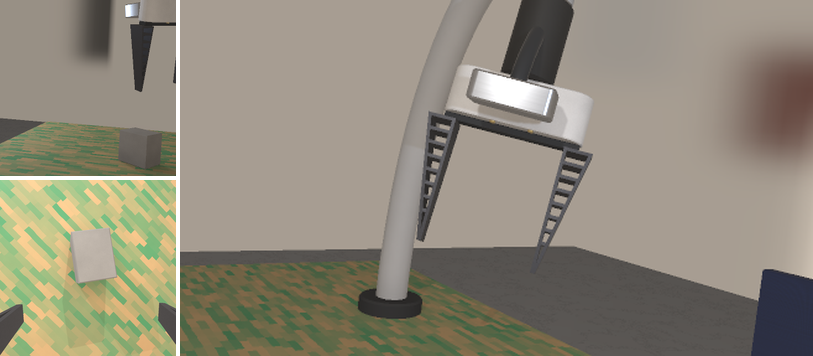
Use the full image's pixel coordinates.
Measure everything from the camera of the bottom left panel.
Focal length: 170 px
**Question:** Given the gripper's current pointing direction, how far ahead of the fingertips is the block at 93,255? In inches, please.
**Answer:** 4.1

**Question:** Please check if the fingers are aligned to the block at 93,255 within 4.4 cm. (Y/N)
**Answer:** Y.

